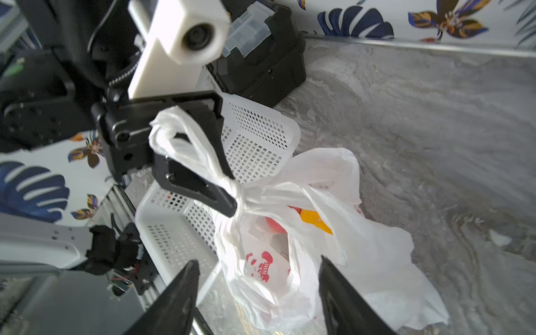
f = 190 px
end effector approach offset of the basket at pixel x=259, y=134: 0.38 m.
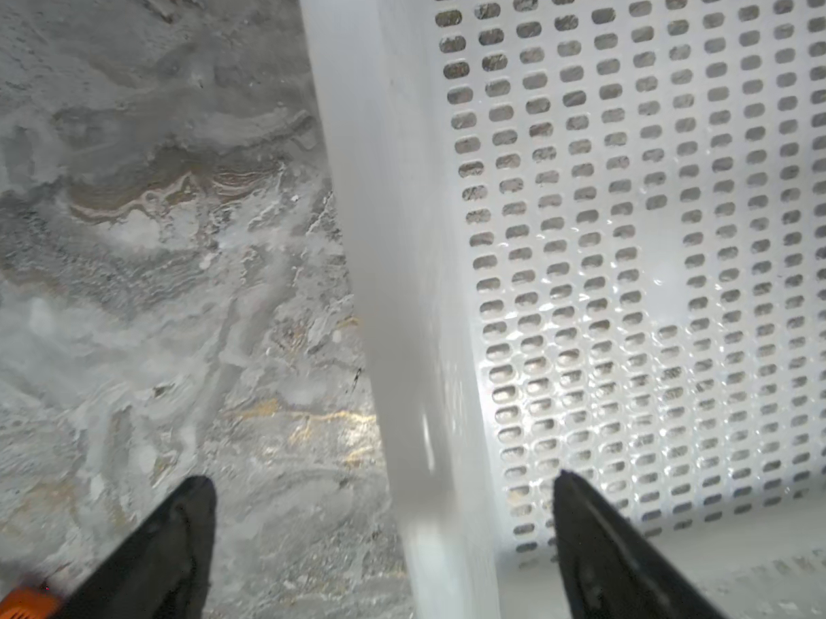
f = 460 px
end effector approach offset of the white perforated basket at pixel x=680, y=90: 0.14 m.
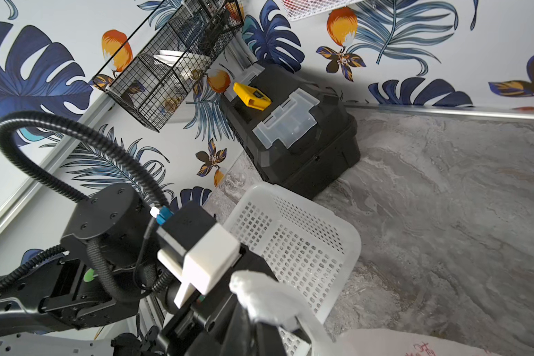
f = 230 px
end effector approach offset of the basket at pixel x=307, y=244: 0.32 m.
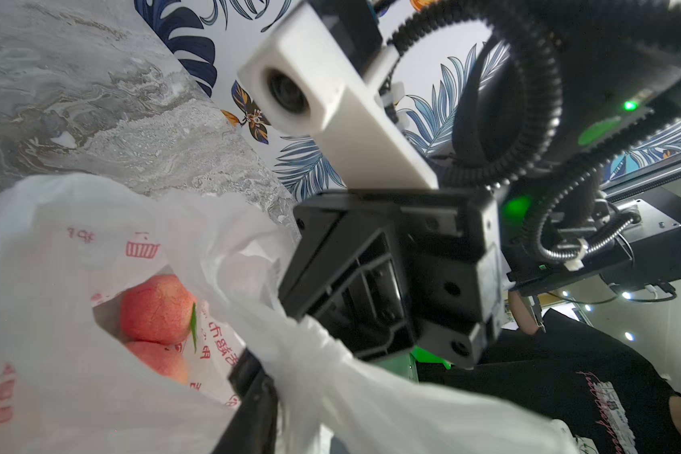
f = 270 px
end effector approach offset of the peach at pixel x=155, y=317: 0.12 m.
